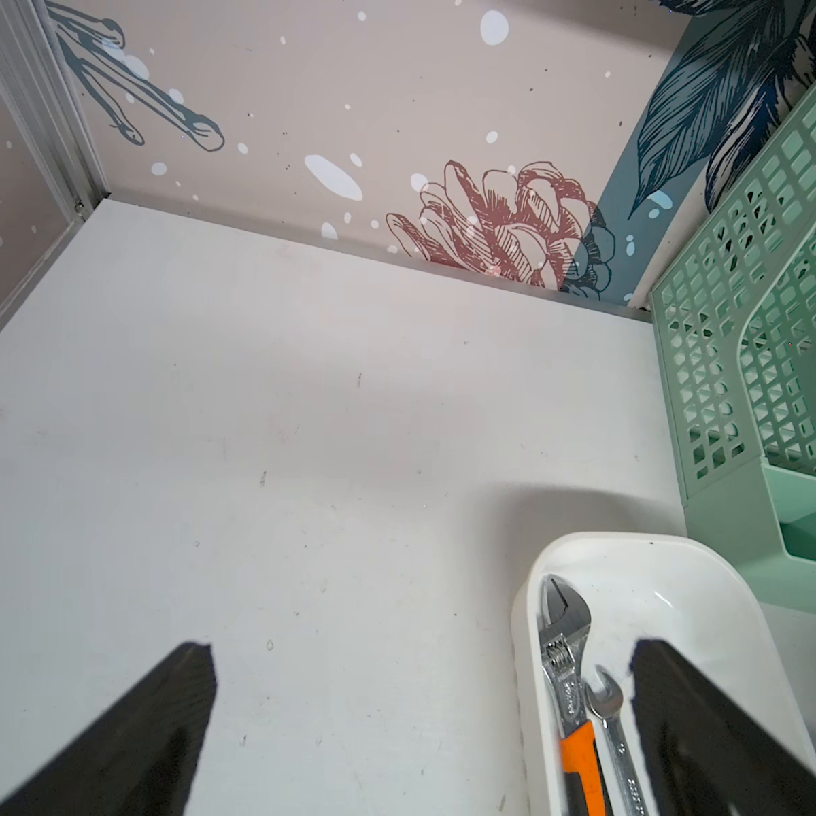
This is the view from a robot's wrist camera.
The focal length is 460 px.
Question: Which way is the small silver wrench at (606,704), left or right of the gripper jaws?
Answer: Right!

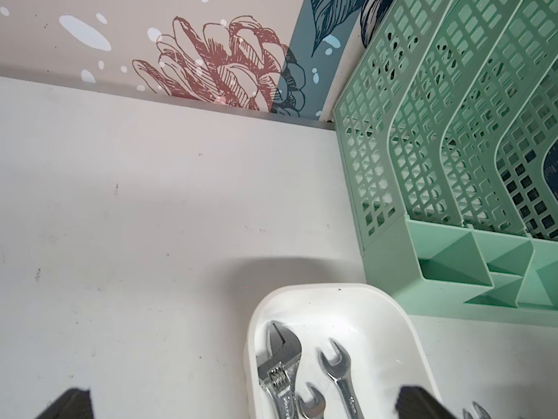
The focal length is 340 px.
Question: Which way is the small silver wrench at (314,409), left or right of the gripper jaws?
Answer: Right!

